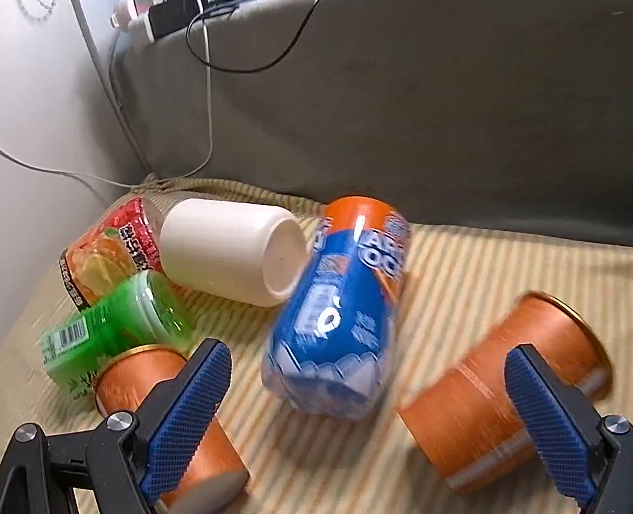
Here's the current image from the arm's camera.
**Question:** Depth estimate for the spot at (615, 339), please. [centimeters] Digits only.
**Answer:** 16.6

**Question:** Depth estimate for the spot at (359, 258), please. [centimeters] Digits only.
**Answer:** 19.8

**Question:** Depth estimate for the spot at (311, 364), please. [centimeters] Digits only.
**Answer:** 16.0

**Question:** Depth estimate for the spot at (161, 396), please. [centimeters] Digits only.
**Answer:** 8.4

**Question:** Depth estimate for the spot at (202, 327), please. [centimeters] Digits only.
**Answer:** 27.4

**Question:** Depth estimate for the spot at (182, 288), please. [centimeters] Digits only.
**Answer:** 29.9

